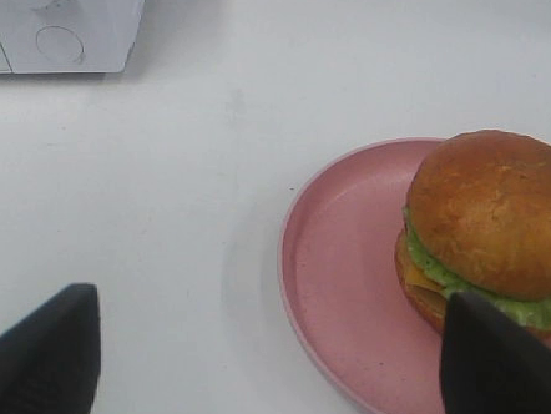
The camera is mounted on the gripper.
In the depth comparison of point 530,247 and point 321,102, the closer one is point 530,247.
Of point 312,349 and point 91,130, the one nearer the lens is point 312,349.
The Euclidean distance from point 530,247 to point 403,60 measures 0.268m.
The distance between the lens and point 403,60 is 0.539m.
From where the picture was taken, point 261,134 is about 0.488m away.
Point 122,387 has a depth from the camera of 0.367m.
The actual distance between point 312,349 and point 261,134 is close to 0.192m.
